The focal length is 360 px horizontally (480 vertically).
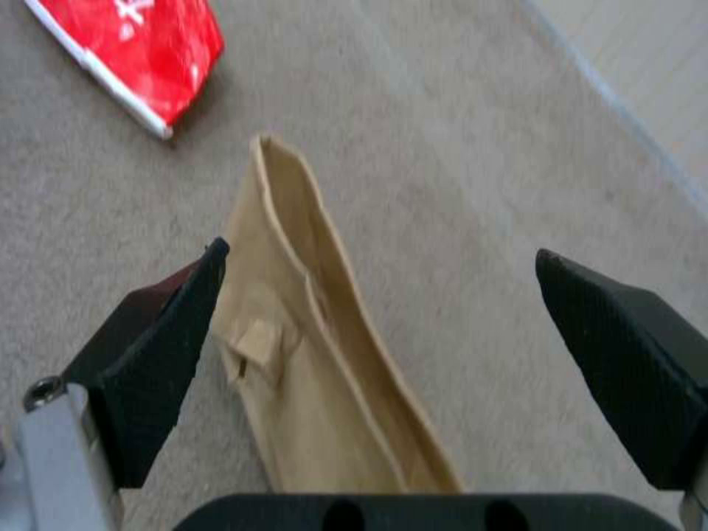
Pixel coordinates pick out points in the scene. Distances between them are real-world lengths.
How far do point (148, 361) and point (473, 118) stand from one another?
1.216ft

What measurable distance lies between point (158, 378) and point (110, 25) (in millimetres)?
249

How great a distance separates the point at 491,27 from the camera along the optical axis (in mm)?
472

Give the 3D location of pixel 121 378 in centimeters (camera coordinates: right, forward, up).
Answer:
(-4.4, 6.7, -1.6)

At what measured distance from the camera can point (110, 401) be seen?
64mm

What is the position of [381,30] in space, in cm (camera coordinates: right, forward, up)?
(2.7, 37.8, 18.6)

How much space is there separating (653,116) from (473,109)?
37.5 centimetres

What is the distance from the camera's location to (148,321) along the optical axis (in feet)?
0.26

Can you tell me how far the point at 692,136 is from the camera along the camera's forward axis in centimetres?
52.4

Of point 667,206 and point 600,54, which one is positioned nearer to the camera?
point 667,206

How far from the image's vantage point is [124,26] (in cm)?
24.5

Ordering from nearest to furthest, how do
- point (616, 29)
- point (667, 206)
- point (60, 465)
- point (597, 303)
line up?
point (60, 465)
point (597, 303)
point (667, 206)
point (616, 29)

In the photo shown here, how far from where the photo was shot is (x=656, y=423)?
0.07 m

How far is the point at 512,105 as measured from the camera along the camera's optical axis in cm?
41.1

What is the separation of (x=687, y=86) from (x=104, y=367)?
2.364 ft

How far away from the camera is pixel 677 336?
78 millimetres

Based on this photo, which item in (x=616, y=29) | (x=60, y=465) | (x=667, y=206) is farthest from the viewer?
(x=616, y=29)

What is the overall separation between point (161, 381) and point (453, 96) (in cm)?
36.4

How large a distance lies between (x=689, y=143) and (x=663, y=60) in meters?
0.10

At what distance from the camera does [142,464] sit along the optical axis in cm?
7.6

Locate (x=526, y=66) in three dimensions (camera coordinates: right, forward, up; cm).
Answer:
(21.8, 46.0, 19.3)

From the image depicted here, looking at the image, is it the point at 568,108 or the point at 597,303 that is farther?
the point at 568,108
